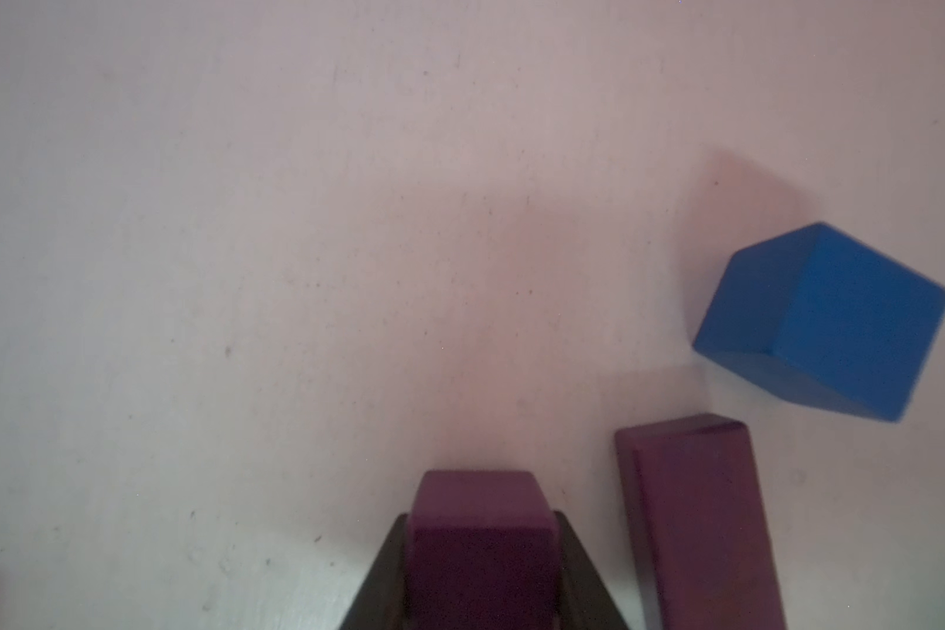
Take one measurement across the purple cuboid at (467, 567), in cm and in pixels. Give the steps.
Real size ≈ 2.8 cm
Edge pixels: (406, 567), (559, 567)
Apparent size = 559 − 406 = 153 px
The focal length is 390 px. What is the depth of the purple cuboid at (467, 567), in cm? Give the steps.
Depth = focal length × real size ÷ apparent size = 390 × 2.8 ÷ 153 = 7.1 cm
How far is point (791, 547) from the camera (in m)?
0.108
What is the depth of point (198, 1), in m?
0.116
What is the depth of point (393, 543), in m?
0.082
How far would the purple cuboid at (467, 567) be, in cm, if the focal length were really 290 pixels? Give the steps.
Depth = focal length × real size ÷ apparent size = 290 × 2.8 ÷ 153 = 5.3 cm
